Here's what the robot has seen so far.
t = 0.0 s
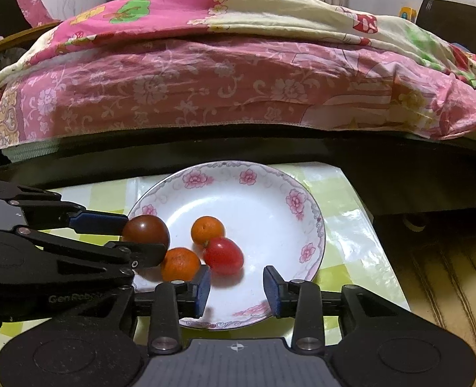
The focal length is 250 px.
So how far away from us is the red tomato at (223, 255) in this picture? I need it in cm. 19.0
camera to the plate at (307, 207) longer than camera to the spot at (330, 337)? Yep
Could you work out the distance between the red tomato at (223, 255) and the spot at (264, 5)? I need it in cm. 32.9
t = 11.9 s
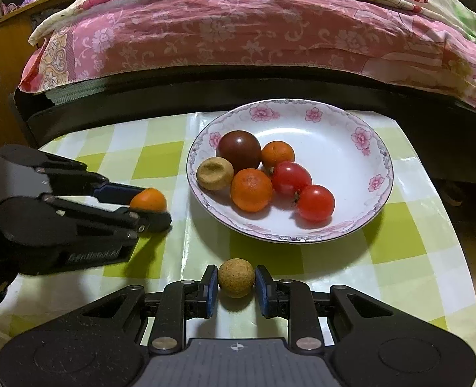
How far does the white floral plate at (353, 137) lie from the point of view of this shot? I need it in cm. 22.9
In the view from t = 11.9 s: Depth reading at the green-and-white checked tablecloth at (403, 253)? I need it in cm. 16.3
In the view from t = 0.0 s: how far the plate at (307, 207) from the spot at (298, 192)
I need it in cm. 1.9
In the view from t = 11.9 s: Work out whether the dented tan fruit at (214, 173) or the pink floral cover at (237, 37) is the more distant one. pink floral cover
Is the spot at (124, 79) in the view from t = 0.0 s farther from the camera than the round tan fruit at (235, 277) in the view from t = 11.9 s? Yep
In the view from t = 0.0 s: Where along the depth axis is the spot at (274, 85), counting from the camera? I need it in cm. 26.5
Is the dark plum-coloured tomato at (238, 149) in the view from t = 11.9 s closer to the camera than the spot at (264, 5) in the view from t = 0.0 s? Yep
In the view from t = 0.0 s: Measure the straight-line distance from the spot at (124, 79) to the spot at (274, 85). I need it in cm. 17.9
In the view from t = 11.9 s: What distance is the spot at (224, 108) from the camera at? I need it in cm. 31.2
